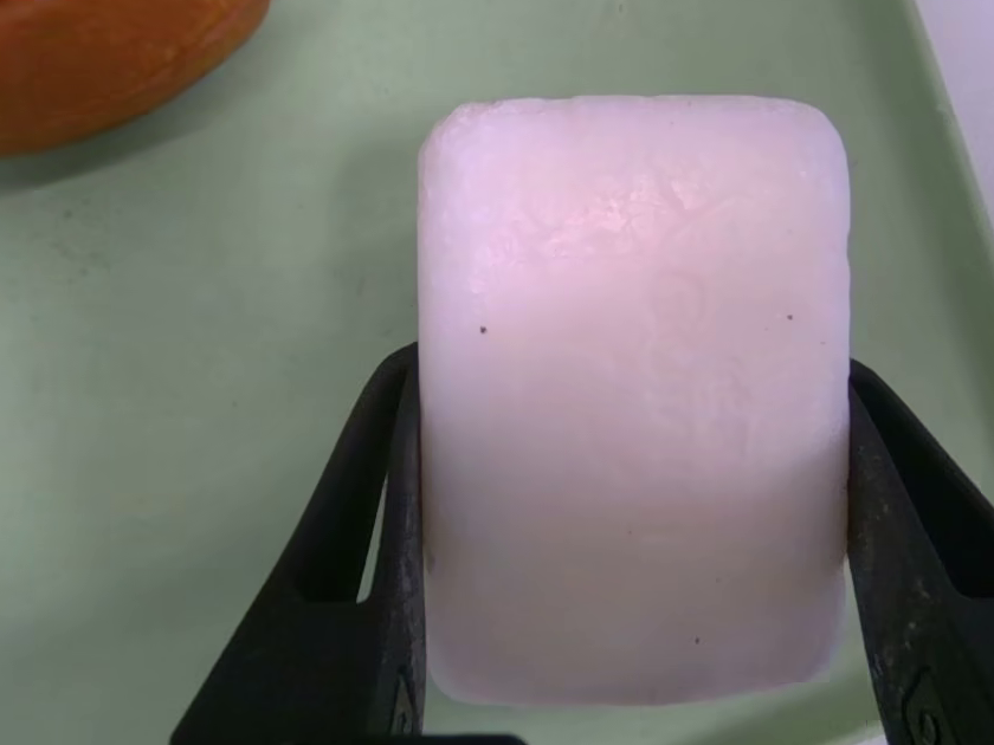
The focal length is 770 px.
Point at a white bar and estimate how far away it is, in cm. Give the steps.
Location: (637, 400)
Endpoints: (634, 96), (634, 705)
Span in pixels = 705 - 96 = 609 px
Real span ≈ 8.9 cm
Depth = focal length · real span / span in pixels = 770 · 8.9 / 609 = 11.3 cm
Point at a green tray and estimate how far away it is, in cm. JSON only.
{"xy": [104, 435], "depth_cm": 14.6}
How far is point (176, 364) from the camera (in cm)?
14.8
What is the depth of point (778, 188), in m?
0.109
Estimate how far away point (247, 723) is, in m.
0.070
